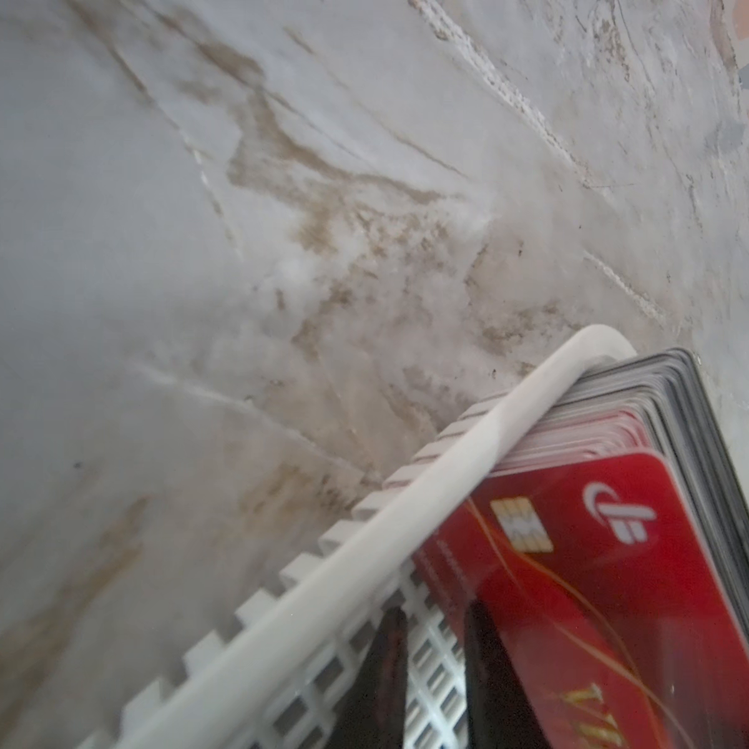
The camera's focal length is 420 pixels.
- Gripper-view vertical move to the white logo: up
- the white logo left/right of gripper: right
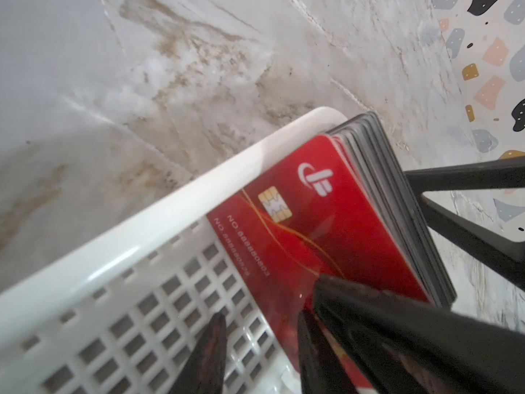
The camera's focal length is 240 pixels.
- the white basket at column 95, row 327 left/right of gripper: left
